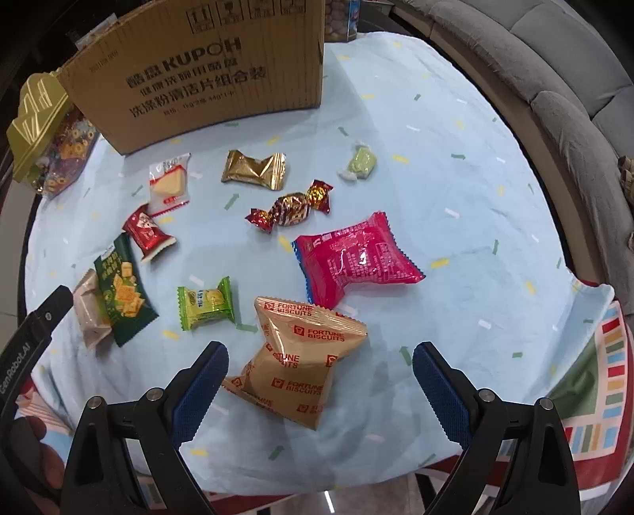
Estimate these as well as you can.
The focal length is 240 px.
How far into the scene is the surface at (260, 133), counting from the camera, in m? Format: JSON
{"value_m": 0.194}
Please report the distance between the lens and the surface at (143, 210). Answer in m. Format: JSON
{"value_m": 0.166}
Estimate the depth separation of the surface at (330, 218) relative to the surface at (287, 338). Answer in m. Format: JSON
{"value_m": 0.049}
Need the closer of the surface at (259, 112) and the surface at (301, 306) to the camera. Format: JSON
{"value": "surface at (301, 306)"}
